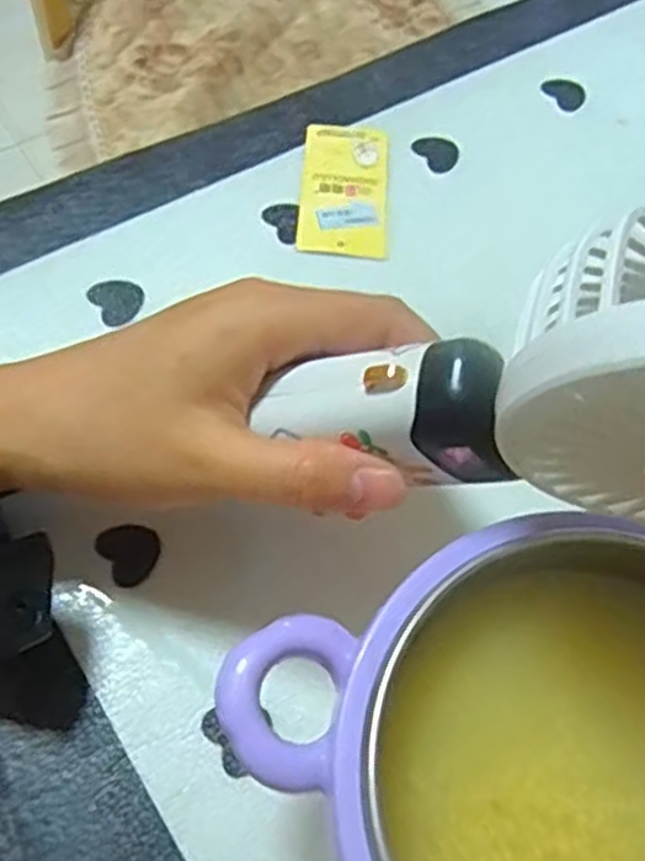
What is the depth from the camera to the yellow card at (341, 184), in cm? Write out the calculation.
Edges: (341, 126), (341, 256)
Actual size across the line of sight ≈ 5.6 cm
Size in the image = 256 - 126 = 130 px
Focal length ≈ 850 px
Depth = focal length × actual size / size in the image = 850 × 5.6 / 130 = 36.6 cm
